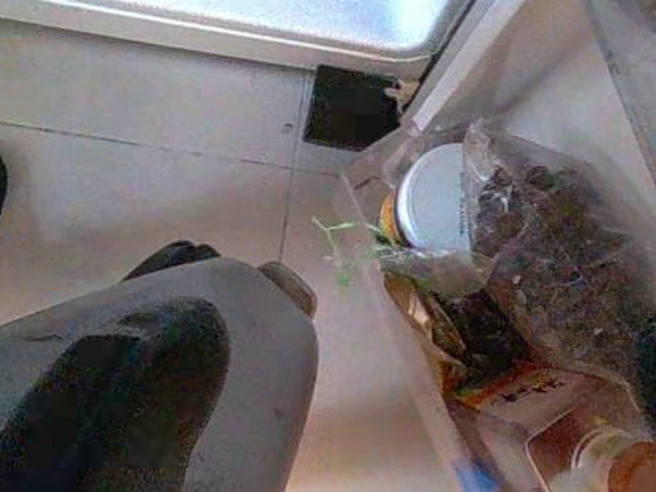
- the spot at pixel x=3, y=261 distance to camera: 23.0 inches.
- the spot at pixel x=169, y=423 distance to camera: 3.3 inches.
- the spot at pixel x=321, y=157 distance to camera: 23.6 inches.
